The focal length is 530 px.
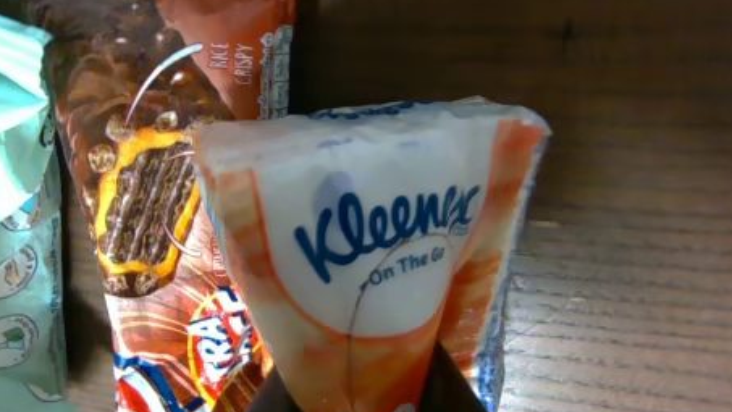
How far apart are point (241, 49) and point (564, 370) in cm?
9.0

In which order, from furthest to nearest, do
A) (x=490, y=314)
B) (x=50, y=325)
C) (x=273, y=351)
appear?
(x=50, y=325)
(x=490, y=314)
(x=273, y=351)

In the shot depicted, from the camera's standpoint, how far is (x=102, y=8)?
80 millimetres

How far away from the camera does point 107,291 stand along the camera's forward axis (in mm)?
88

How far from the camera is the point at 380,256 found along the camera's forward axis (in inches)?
2.53

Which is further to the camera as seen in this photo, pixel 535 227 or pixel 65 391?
pixel 65 391

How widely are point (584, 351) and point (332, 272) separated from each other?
71 mm

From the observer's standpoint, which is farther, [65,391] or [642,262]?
[65,391]

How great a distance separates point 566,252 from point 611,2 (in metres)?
0.046

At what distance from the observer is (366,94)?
0.323 feet

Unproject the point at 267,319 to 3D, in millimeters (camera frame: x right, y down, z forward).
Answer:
(-12, 14, 63)

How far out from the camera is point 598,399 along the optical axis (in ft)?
0.368

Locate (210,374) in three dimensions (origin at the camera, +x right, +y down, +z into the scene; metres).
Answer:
(-0.028, 0.030, 0.094)

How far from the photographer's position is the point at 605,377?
110 mm

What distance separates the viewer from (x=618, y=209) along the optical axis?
3.87 inches

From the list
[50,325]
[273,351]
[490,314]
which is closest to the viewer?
[273,351]

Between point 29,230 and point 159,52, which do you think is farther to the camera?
point 29,230

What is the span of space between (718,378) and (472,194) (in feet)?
0.246

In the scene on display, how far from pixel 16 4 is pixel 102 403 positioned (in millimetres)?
102

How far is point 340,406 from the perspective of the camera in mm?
69

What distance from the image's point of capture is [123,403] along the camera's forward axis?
9.3 centimetres

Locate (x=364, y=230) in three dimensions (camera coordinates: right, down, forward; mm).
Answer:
(0, 3, 62)

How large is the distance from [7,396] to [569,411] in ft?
0.386
